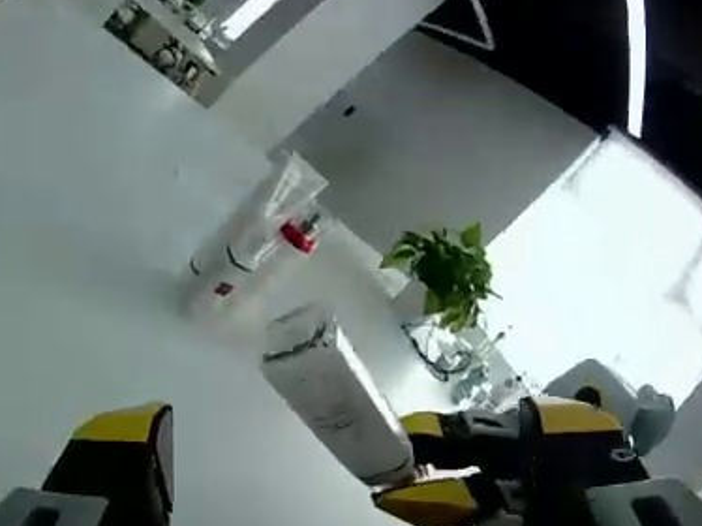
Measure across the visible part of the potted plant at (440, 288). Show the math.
Actual span: about 34.1 cm
Endpoints: (430, 229), (447, 329)
Span in pixels = sqrt((447 - 430)^2 + (329 - 229)^2) = 101 px
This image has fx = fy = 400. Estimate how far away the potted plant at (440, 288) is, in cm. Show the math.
Distance from the camera = focal length * actual span / span in pixels = 400 * 34.1 / 101 = 135.0 cm
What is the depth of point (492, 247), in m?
2.742
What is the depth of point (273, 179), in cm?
36.1
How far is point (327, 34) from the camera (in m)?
2.763
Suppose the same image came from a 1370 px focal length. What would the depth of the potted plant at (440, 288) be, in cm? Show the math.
Distance from the camera = focal length * actual span / span in pixels = 1370 * 34.1 / 101 = 462.5 cm
